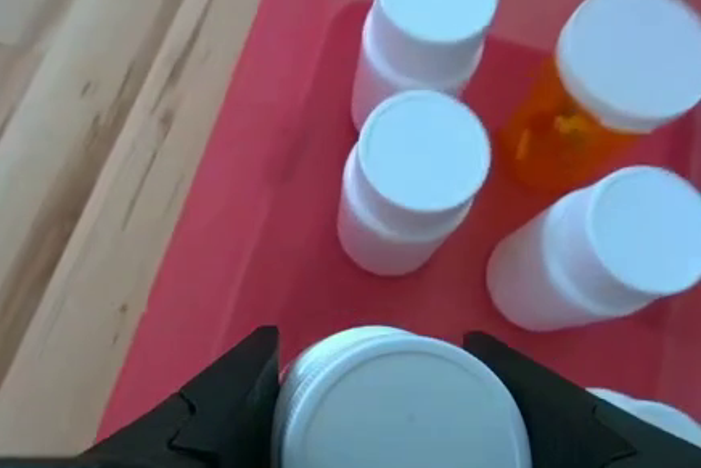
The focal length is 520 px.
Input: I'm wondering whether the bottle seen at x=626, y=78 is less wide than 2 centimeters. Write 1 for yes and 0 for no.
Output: 0
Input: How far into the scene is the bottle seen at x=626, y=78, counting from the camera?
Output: about 14.9 centimeters
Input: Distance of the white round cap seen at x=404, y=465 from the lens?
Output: about 7.3 centimeters
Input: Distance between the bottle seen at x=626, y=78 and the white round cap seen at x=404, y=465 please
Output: about 13.5 centimeters
